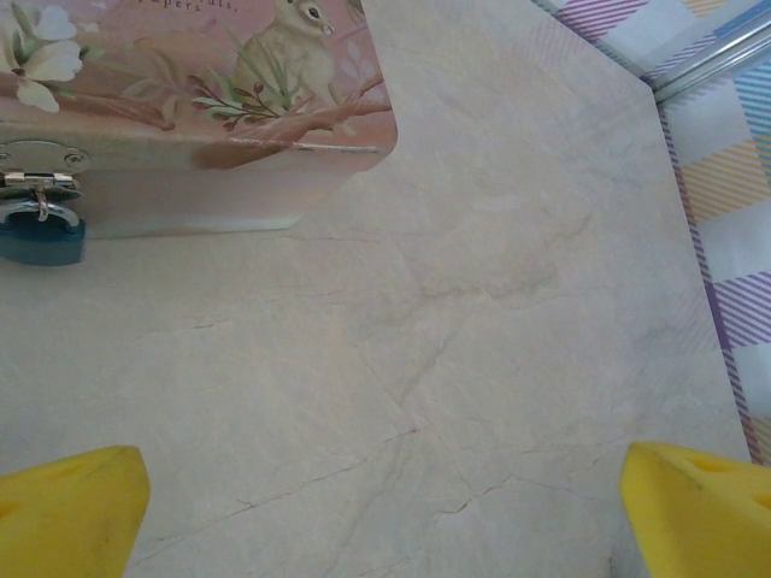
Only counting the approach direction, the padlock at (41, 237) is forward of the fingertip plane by 0.073 meters.
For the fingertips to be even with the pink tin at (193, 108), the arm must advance 0.081 meters.
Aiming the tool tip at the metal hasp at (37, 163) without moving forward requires 0.090 meters to the left and 0.048 meters up.
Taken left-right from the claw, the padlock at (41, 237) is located 0.108 meters to the left.
